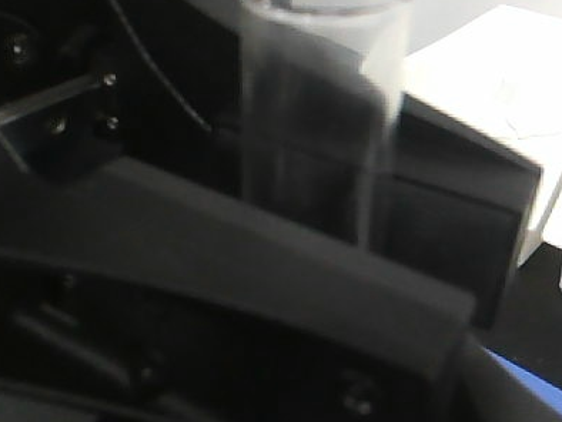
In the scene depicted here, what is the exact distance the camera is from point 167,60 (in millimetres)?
130

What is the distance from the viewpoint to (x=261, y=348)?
71 millimetres

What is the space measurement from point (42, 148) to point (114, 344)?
0.066m

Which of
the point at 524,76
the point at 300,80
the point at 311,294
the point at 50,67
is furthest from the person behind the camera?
the point at 524,76

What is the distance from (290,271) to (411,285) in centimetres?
1.4

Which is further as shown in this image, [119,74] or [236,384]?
[119,74]

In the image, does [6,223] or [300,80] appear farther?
[300,80]

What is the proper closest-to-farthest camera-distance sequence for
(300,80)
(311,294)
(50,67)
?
(311,294), (300,80), (50,67)

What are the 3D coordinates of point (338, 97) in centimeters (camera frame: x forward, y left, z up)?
(9.4, -0.8, 1.5)

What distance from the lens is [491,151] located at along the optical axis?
0.396 ft

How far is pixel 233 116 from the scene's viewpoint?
130 mm

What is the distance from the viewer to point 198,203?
81mm

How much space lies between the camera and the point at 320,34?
0.090 m

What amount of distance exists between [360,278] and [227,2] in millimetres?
73

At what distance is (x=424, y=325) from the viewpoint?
2.82 inches

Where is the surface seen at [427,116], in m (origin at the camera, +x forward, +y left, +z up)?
(0.122, -0.025, 0.017)

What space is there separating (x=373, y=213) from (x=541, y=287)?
46.2cm

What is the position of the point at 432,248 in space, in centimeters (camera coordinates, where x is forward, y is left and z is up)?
(11.8, -2.5, -0.6)

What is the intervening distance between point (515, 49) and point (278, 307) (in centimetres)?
64.9

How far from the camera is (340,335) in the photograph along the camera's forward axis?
0.223 feet

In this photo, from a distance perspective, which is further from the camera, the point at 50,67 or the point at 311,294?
the point at 50,67

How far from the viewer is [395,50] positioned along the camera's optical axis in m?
0.095
